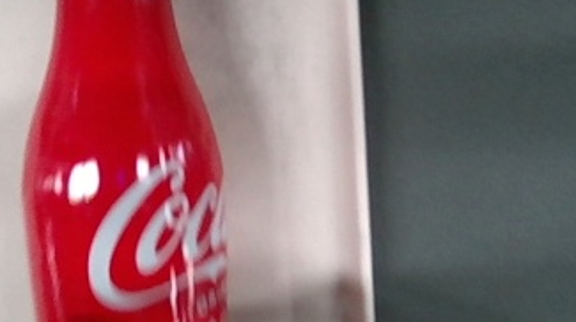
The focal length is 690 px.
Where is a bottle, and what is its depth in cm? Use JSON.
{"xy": [123, 199], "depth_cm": 15.3}
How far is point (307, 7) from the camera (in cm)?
19.6
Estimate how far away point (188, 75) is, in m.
0.171
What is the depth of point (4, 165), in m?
0.205
